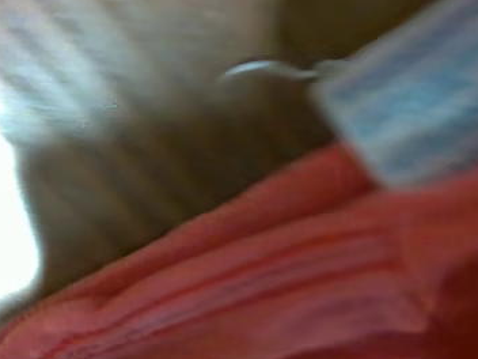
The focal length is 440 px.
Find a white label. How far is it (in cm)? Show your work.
Location: (437, 84)
Endpoints: (405, 23), (476, 164)
Size in the image = √((476 − 405)² + (164 − 23)²) = 158 px
Physical size ≈ 3.0 cm
Depth = focal length × physical size ÷ size in the image = 440 × 3.0 ÷ 158 = 8.4 cm
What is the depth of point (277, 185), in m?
0.084
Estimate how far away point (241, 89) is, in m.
0.076
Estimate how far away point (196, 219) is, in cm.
8.6
